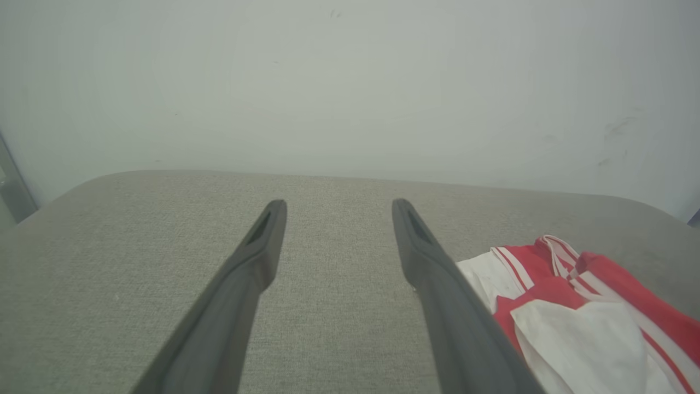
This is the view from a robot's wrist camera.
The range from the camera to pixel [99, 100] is 52.5 centimetres.
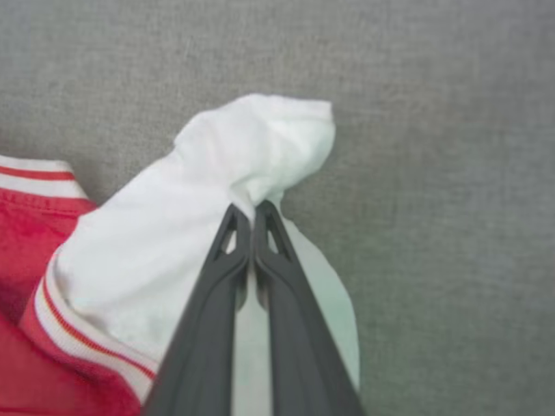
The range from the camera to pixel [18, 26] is 14.6 centimetres.
